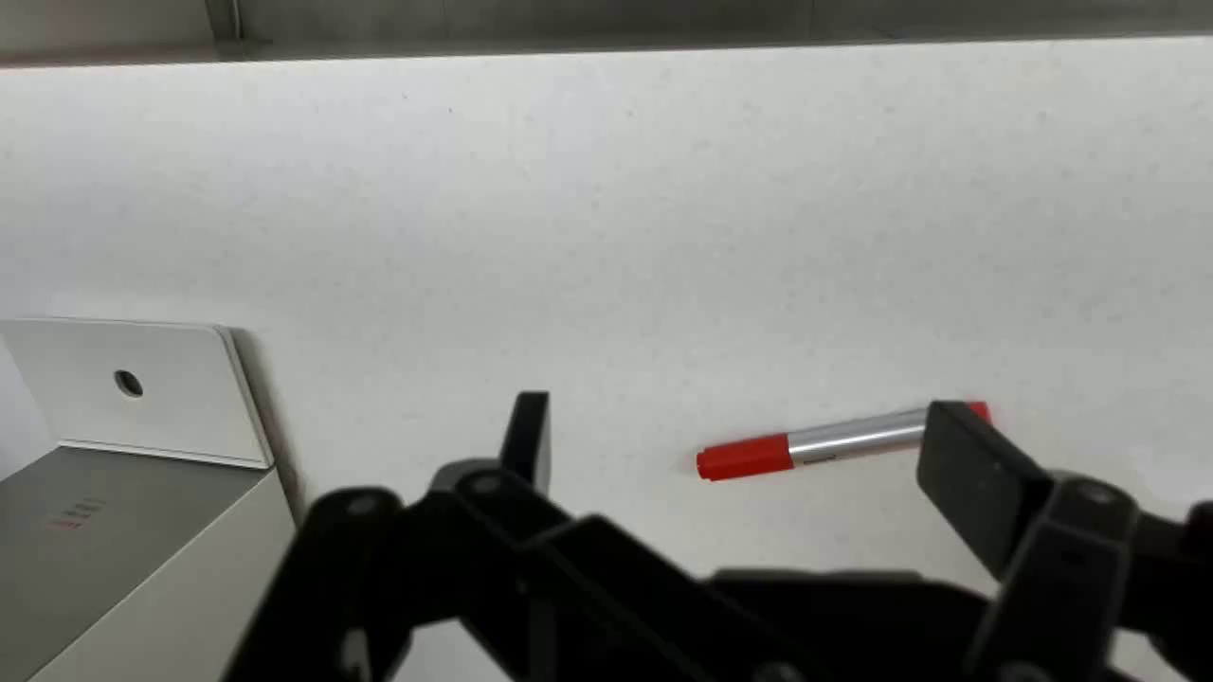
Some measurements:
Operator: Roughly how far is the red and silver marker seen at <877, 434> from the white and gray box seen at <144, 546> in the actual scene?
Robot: ~40.3 centimetres
